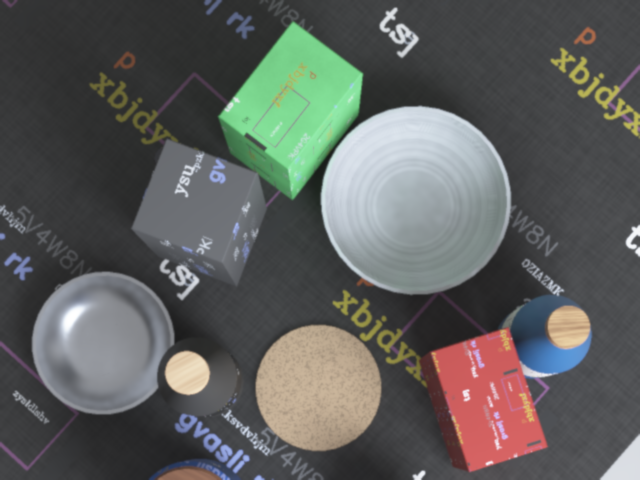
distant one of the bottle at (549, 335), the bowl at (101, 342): the bowl
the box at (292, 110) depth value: 4.3 feet
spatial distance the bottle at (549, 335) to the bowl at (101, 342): 1.4 feet
